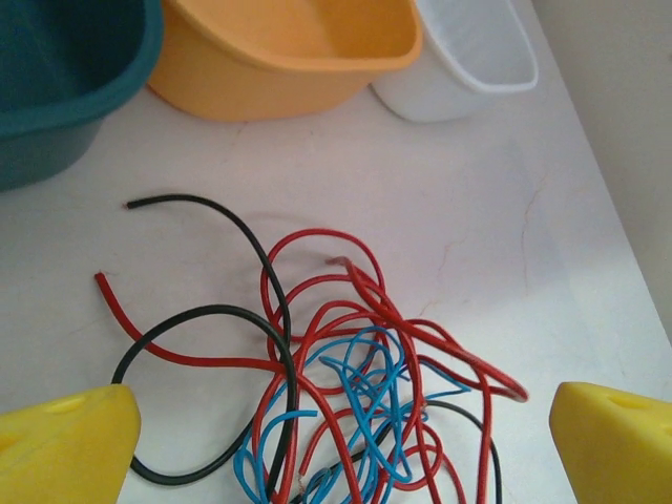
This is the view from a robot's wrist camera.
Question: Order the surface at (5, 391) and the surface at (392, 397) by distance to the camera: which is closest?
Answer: The surface at (5, 391)

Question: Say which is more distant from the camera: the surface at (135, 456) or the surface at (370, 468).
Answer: The surface at (370, 468)

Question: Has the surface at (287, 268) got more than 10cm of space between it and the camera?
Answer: Yes

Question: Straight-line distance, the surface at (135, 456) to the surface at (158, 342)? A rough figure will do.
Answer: About 4cm

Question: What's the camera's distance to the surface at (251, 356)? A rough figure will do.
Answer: About 18cm

